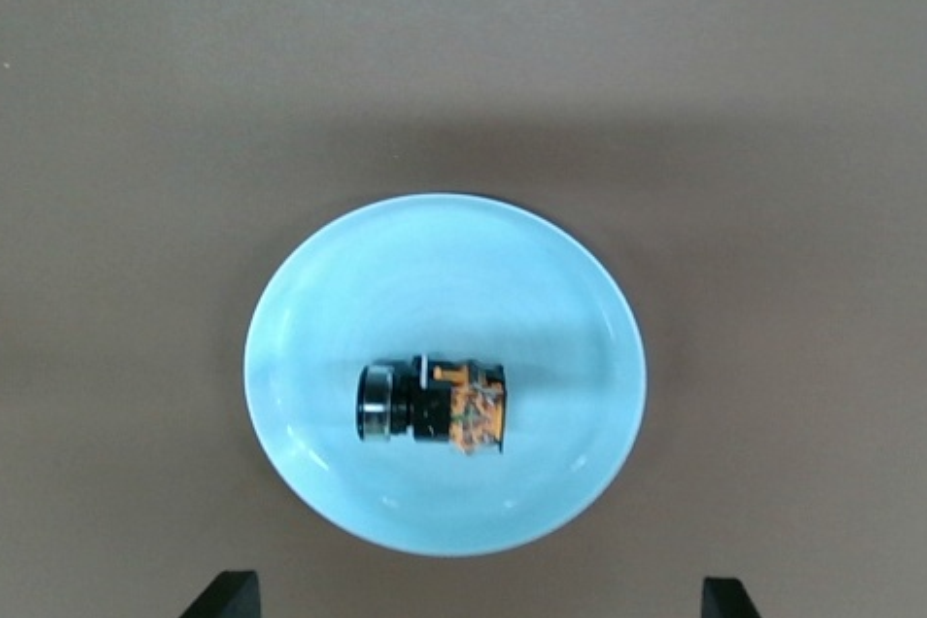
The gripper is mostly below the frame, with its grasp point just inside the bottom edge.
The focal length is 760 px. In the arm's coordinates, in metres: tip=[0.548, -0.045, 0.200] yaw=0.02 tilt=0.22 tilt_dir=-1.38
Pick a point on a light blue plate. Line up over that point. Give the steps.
Light blue plate: at (457, 278)
Going straight down, the gripper lands at: (492, 309)
Error right in the image ≈ -0.016 m
Error up in the image ≈ 0.015 m
Image right, in the arm's axes = (cos(yaw), sin(yaw)) = (cos(0.02), sin(0.02)) = (1.000, 0.020)
Image up, in the arm's axes = (-sin(yaw), cos(yaw)) = (-0.020, 1.000)
Move = error right × image right + error up × image up = -0.016 × (1.000, 0.020) + 0.015 × (-0.020, 1.000) = (-0.016, 0.015) m
Target = tip + move = (0.548, -0.045) + (-0.016, 0.015) = (0.532, -0.030) m
Length of the move = √((-0.016)² + 0.015²) = 0.022 m
Already lined up (within 0.02 m)? 0.022 ≥ 0.02, so no
